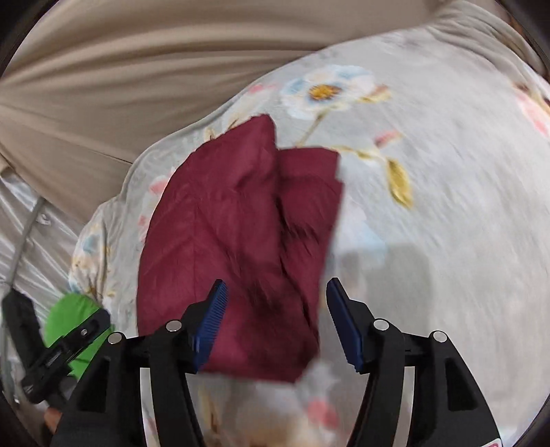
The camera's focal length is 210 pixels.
lens-to-point at <306, 144> distance - 28.9 cm
less depth (the point at <336, 101> vs the point at <105, 236>) - the point at <336, 101>
depth separation the point at <415, 83> to the point at <159, 117> - 22.0 cm
sensor-to-point at <393, 304> distance - 15.2 cm
sensor-to-point at <118, 227> distance - 57.4 cm
